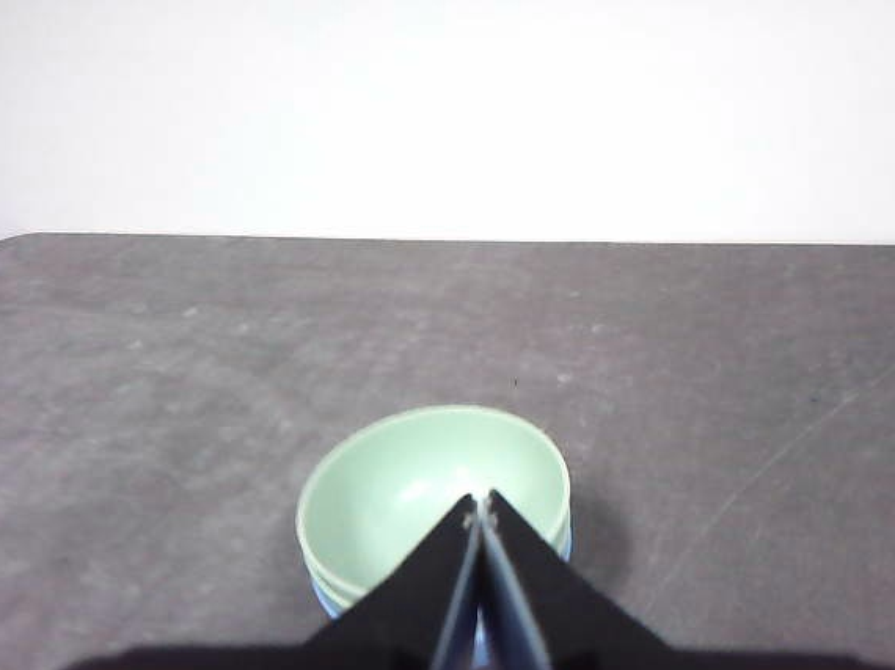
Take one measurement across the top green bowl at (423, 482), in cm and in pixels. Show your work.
Physical size ≈ 13.4 cm
Opposite edges: (297, 532), (565, 465)
Size in the image = √((565 − 297)² + (532 − 465)²) = 276 px
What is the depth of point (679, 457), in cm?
48.6
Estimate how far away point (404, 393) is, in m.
0.581
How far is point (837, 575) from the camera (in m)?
0.393
